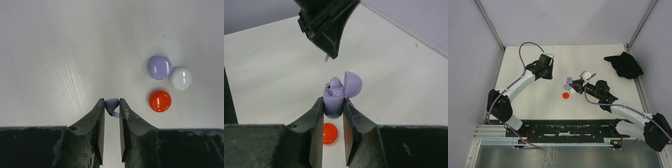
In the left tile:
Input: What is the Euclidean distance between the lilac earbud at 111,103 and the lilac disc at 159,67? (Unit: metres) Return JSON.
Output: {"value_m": 0.172}
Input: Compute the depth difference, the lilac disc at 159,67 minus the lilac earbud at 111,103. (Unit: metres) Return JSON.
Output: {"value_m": 0.134}
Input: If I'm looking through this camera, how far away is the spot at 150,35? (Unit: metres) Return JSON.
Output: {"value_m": 0.277}
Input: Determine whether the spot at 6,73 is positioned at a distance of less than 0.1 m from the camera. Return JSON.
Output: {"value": false}
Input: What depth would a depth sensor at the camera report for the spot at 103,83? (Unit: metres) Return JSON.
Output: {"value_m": 0.286}
